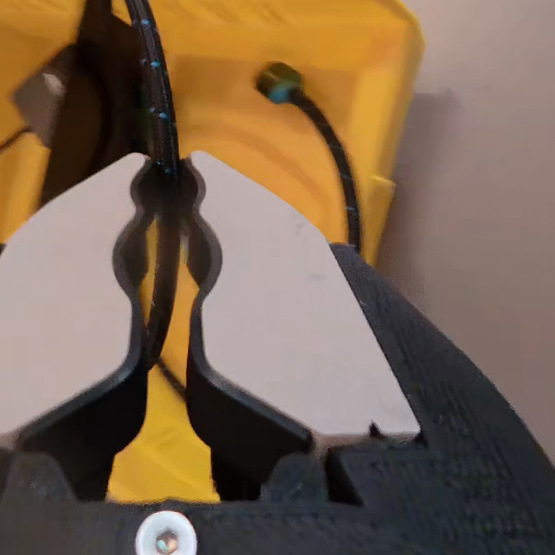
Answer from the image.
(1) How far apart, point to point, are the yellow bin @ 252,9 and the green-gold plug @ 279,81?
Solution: 2 in
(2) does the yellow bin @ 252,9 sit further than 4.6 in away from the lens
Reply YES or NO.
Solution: YES
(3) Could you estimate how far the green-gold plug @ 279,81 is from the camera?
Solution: 10 in
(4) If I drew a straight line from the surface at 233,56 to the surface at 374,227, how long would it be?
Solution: 5 in
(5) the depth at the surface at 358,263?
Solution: 4 in
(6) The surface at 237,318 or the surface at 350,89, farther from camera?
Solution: The surface at 350,89
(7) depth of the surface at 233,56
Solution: 11 in
